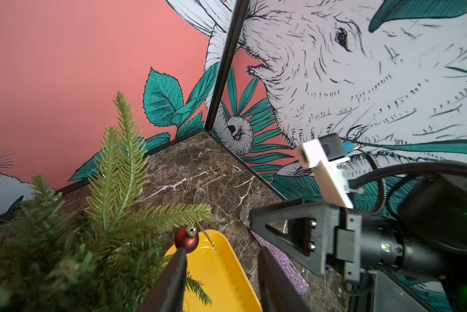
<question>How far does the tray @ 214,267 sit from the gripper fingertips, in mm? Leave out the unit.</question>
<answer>411</answer>
